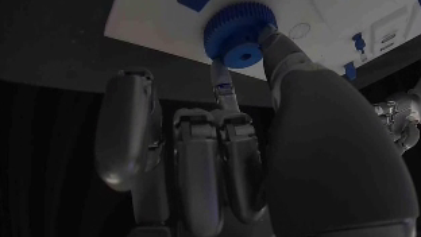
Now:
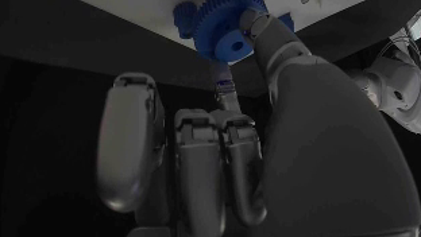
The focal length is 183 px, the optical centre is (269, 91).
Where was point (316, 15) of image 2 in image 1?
[371, 57]
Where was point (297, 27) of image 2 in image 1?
[357, 65]
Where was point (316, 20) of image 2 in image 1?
[371, 59]
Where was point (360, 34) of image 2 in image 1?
[406, 57]
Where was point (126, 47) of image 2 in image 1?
[249, 90]
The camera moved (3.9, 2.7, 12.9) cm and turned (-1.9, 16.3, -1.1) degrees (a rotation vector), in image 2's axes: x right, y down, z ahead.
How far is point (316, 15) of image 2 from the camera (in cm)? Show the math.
Same point in image 1: (371, 57)
Lens distortion: too large to triangulate
Depth by eye ~ 26.5 cm
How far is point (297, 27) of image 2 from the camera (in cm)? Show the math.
Same point in image 1: (357, 65)
Lens distortion: too large to triangulate
Depth by eye ~ 28.5 cm
